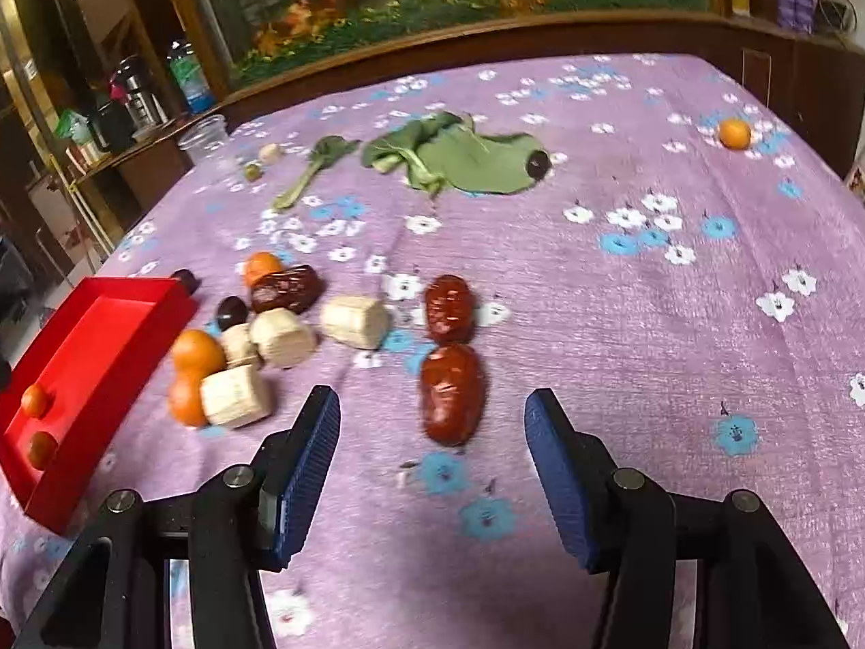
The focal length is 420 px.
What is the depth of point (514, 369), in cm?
20.7
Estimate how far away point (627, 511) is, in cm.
6.0
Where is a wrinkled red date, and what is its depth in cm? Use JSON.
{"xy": [453, 386], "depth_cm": 18.1}
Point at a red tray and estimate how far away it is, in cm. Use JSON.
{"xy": [101, 346], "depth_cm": 32.2}
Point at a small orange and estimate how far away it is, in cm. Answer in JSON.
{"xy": [733, 131], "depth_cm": 29.4}
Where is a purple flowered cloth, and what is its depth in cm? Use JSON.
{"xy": [714, 312], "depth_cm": 19.6}
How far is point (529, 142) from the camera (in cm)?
37.9
